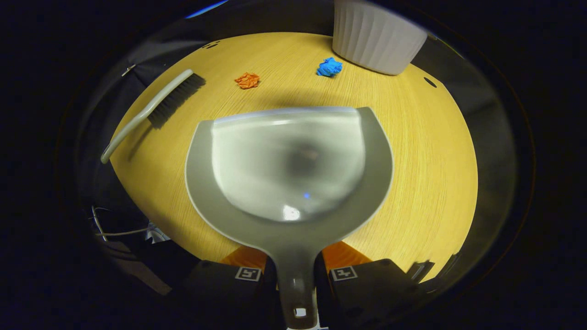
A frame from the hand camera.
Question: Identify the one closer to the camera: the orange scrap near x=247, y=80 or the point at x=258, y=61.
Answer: orange scrap near x=247, y=80

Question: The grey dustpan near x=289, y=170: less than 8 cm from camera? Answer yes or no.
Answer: no

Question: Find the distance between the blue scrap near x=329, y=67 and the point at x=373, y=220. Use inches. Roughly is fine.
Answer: 10

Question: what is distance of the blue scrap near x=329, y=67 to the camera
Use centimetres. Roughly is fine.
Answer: 17

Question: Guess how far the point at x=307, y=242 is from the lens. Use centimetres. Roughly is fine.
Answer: 11

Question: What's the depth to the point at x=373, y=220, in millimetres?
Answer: 132

